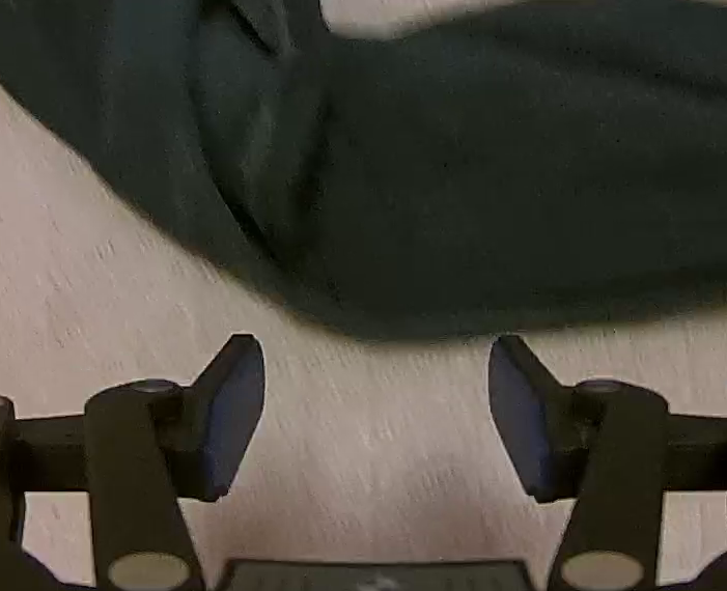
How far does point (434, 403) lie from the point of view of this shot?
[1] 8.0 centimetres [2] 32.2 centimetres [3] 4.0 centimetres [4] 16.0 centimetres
2
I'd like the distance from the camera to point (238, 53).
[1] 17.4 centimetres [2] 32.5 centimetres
2
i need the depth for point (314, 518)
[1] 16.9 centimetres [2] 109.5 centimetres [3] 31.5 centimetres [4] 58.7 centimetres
3
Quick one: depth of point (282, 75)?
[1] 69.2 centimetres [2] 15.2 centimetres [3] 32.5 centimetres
3
